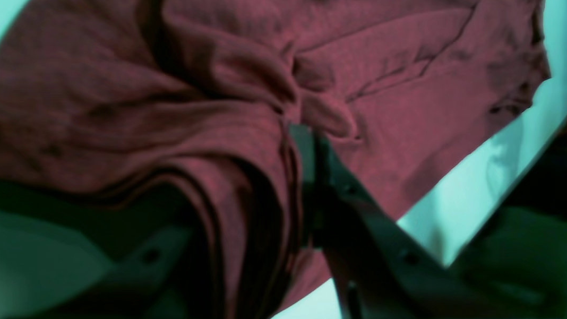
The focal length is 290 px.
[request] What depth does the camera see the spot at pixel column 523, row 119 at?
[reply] 418 mm.
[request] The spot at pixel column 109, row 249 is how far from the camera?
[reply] 113 mm.
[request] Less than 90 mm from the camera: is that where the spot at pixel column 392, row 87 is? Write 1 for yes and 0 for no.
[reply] 0
